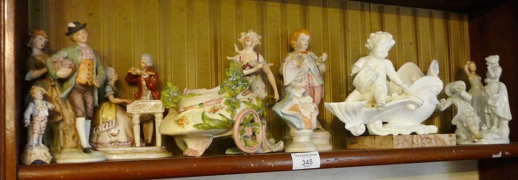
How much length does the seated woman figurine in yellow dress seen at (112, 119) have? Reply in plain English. I'd say 0.15 meters.
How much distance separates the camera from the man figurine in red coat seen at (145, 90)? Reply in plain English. Close to 1.47 meters.
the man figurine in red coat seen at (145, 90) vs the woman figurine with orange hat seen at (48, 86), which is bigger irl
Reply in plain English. That's the woman figurine with orange hat.
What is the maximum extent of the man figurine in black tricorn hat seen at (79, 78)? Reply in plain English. around 0.24 meters
